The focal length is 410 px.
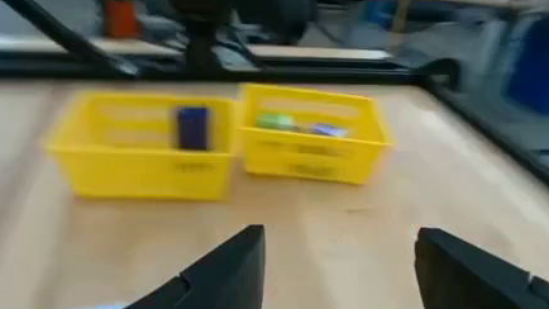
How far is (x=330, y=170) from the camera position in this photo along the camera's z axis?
1.330ft

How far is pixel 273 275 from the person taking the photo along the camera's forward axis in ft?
1.008

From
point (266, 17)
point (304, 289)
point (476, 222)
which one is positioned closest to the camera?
point (266, 17)

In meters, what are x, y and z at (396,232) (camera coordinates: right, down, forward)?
(0.110, 0.070, 0.361)

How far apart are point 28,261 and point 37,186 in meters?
0.093

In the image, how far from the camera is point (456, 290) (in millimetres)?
79

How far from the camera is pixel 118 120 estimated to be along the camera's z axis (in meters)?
0.432

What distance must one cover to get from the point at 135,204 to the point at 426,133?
0.376 meters

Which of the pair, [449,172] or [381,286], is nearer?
[381,286]

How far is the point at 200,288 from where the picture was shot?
6.9 cm

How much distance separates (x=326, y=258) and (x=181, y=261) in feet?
0.373

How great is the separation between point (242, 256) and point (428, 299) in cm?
4.5

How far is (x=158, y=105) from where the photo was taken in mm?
431

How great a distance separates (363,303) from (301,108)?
25.0 centimetres

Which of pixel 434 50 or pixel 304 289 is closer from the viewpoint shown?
pixel 304 289

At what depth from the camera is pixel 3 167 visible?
1.282 feet

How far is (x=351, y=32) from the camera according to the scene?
8.210 ft

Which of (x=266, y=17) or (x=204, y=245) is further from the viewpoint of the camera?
(x=204, y=245)

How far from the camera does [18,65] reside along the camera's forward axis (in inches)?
21.95

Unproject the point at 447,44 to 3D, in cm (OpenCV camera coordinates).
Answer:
(145.7, -92.1, 338.5)

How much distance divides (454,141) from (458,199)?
0.453 ft

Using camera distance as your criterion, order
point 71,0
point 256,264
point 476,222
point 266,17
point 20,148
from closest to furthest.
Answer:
point 256,264
point 266,17
point 476,222
point 20,148
point 71,0

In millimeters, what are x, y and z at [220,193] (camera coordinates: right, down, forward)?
(-48, 35, 374)
